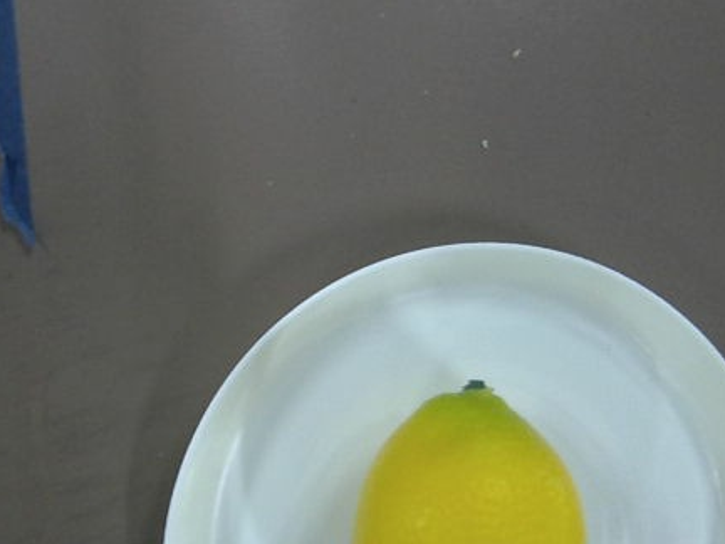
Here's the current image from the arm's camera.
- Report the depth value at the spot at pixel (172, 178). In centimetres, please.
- 23.8 centimetres
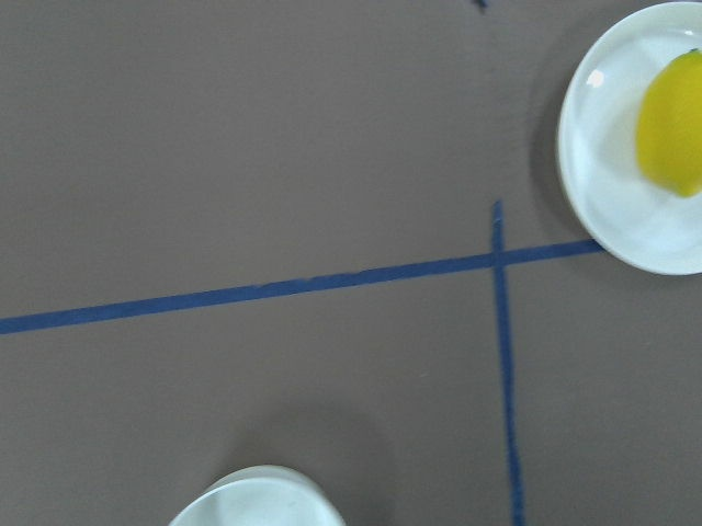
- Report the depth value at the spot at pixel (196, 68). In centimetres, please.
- 33.4 centimetres
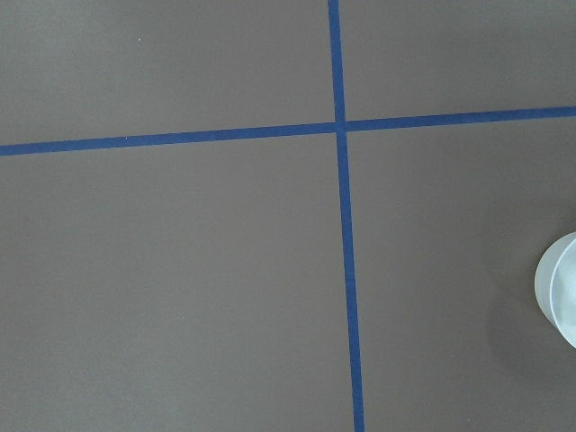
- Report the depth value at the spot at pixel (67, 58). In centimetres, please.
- 40.6 centimetres
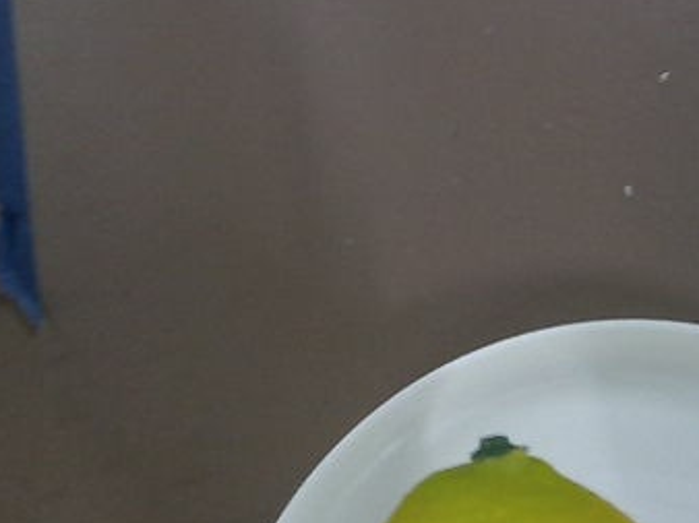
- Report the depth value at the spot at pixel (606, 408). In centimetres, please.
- 21.6 centimetres
